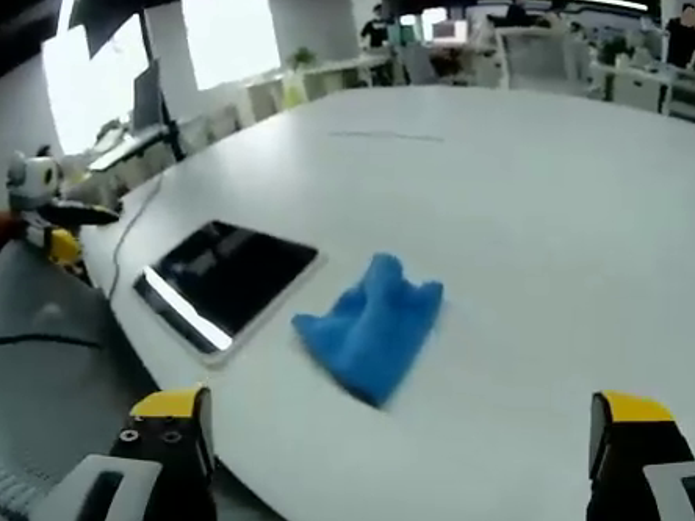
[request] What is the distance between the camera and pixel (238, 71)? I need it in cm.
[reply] around 469.7 cm
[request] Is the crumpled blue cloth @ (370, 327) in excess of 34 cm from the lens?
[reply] no
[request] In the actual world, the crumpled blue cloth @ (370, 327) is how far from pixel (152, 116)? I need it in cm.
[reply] around 110.8 cm
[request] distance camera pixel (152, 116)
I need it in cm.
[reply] around 90.9 cm
